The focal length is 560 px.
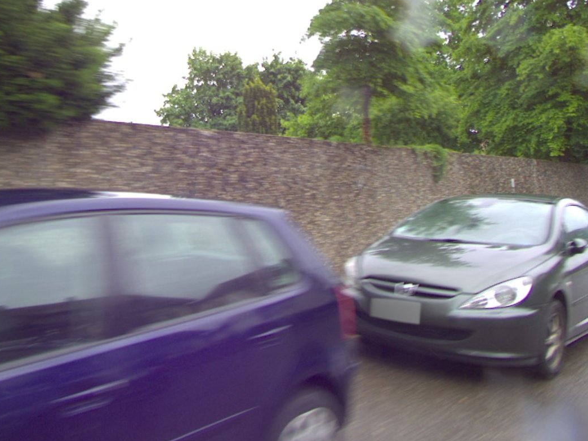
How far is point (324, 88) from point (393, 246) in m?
7.57

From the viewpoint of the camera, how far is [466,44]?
64.6ft

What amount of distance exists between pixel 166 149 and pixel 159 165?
226 mm

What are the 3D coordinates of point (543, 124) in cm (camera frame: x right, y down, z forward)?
(735, -282, 1824)

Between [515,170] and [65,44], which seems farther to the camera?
[515,170]

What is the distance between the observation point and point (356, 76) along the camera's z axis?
1095 cm

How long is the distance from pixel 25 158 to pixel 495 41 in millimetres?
18111

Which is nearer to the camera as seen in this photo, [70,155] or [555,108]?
[70,155]

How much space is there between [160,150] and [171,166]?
260 mm

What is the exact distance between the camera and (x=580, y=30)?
54.2 feet

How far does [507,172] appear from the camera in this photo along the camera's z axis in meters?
15.4

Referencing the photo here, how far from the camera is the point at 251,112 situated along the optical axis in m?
24.9

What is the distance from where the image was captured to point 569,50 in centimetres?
1735

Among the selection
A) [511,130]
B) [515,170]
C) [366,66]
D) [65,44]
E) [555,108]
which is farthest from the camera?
[511,130]

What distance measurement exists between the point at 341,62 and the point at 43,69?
21.2 feet

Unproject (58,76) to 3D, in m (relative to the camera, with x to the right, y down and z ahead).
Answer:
(-2.30, -1.35, 5.11)

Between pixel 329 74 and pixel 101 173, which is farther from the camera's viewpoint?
pixel 329 74

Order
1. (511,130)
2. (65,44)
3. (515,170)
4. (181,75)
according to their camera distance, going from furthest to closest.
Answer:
(181,75)
(511,130)
(515,170)
(65,44)

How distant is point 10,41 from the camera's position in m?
4.97

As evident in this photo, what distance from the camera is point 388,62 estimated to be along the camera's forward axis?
9.79 metres

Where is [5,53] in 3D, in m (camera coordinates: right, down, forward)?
(-2.92, -1.62, 5.19)

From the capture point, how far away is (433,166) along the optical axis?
40.7 ft

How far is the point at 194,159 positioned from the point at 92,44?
228 centimetres
